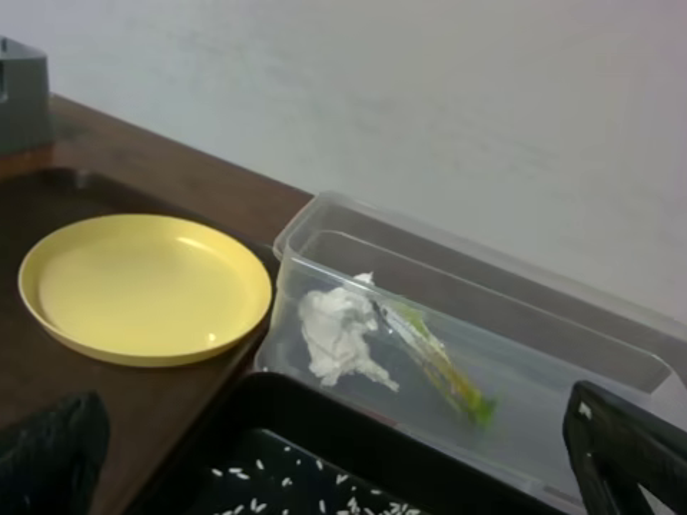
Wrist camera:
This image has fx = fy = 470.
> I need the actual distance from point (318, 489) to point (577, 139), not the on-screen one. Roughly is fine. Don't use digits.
four hundred sixty-five millimetres
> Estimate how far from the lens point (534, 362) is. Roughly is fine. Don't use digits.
two hundred eighty-one millimetres
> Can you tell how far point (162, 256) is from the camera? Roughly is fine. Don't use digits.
four hundred seven millimetres
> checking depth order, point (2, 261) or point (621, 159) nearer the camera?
point (2, 261)
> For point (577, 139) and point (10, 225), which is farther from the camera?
point (577, 139)
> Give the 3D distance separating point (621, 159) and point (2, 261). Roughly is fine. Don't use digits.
six hundred ten millimetres
